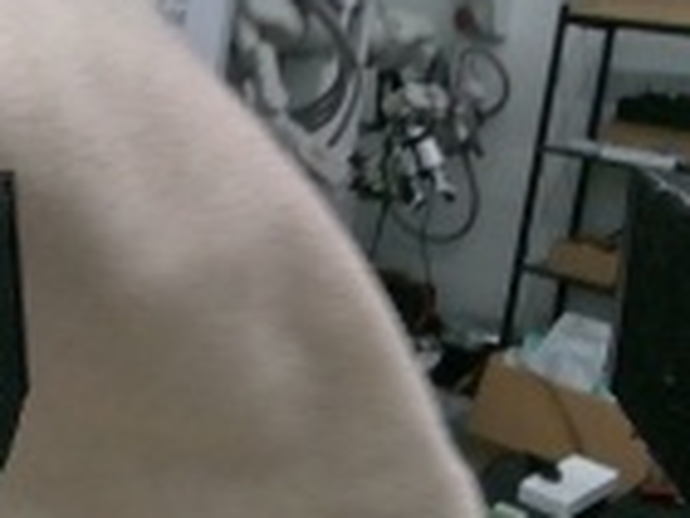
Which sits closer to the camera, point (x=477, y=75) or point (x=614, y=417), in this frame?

Point (x=614, y=417)

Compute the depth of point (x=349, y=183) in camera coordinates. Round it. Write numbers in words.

Ten feet

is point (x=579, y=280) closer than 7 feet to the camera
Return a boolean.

False

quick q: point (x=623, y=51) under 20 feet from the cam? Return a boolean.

True

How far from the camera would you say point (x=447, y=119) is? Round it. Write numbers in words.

Eleven feet

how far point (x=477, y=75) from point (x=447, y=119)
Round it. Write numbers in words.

One foot

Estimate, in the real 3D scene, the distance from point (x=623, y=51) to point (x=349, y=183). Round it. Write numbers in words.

Three feet

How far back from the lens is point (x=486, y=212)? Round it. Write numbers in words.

Twelve feet

